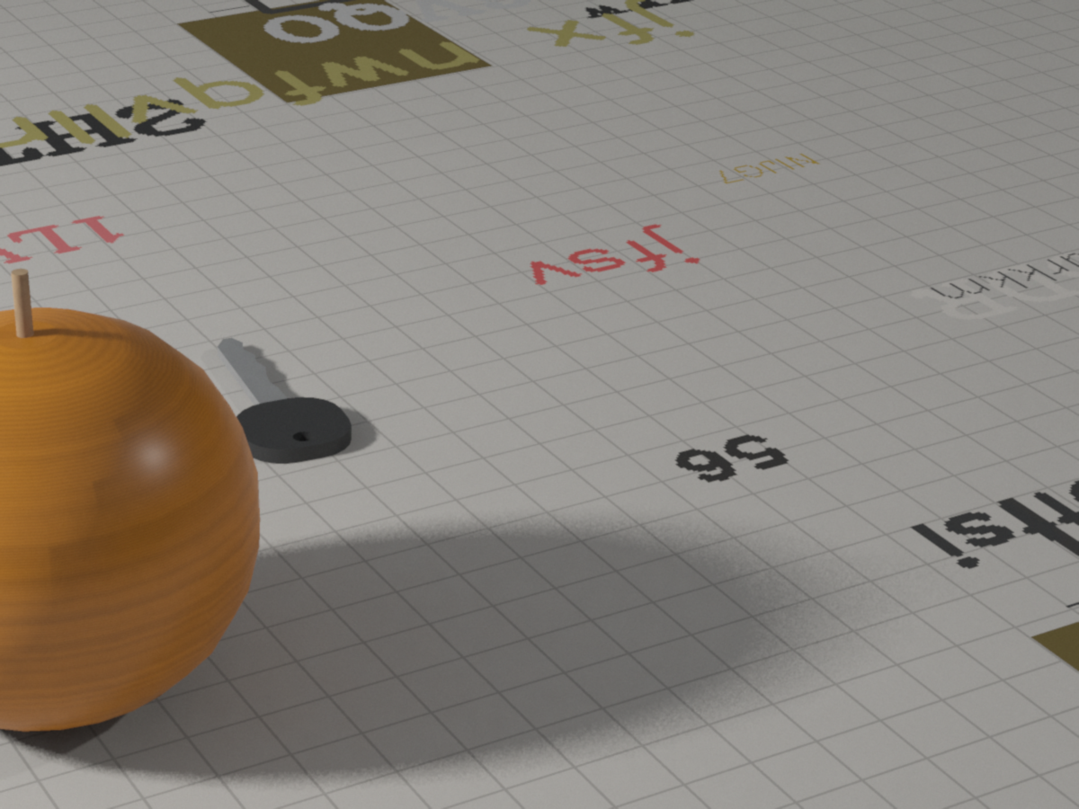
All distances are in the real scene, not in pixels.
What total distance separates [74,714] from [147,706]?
0.083 ft

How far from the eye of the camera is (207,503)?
15.50 inches

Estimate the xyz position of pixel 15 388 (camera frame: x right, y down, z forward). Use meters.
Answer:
(-0.076, -0.002, 0.387)

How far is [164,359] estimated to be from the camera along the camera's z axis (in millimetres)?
403

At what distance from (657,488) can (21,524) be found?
144mm

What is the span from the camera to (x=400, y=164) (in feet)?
2.073

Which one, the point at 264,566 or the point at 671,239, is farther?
the point at 671,239

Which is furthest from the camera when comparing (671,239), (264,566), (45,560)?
(671,239)

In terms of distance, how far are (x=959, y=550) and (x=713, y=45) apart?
27.4cm

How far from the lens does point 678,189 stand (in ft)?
2.029

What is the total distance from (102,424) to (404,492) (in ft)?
0.352

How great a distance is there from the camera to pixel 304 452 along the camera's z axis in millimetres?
495

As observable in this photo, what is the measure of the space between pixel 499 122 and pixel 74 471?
29.3cm

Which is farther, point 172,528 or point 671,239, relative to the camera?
point 671,239

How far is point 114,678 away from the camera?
392mm

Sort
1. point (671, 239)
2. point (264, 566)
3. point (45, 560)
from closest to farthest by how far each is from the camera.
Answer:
point (45, 560) < point (264, 566) < point (671, 239)

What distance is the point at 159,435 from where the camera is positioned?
1.280 feet

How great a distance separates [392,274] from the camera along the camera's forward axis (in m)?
0.574

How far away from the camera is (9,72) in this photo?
69.0 centimetres

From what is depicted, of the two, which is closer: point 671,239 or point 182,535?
point 182,535

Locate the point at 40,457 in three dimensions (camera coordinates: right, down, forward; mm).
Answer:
(-71, 7, 381)

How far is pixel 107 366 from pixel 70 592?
0.114 feet

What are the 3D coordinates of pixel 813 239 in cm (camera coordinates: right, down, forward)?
(6.1, -3.7, 59.2)
